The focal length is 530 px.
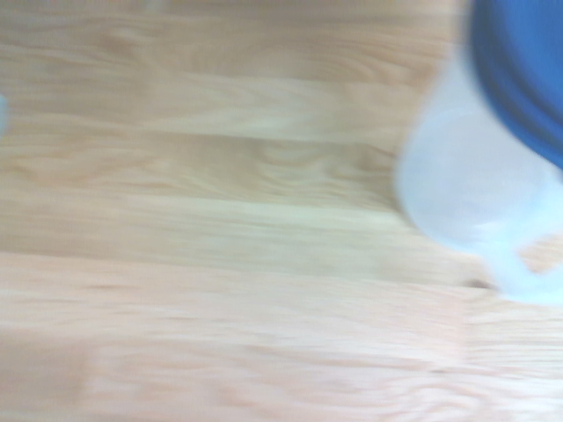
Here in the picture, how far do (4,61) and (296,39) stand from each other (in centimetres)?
23.3

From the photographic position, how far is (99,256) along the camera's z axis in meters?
0.390

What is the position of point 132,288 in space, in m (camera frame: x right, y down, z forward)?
(-0.108, 0.059, 0.384)

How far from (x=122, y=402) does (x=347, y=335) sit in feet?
0.526

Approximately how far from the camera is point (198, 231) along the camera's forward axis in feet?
1.286

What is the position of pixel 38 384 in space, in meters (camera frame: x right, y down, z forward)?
(-0.168, 0.123, 0.371)

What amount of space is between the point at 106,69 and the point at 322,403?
0.299 meters

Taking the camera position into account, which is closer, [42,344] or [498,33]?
[498,33]

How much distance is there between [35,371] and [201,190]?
0.170m

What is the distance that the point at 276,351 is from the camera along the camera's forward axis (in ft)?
1.217

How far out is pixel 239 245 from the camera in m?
0.389

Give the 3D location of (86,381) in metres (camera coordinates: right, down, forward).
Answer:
(-0.135, 0.121, 0.370)

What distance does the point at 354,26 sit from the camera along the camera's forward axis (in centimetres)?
42.5

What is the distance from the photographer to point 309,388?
36.5cm

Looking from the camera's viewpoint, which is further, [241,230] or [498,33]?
[241,230]

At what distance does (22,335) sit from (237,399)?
0.519 feet

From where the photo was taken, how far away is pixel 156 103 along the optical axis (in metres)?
0.416

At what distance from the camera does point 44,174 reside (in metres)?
0.405

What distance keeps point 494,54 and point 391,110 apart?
0.212 meters

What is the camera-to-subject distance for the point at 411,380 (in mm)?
364

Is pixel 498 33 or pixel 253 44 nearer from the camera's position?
pixel 498 33
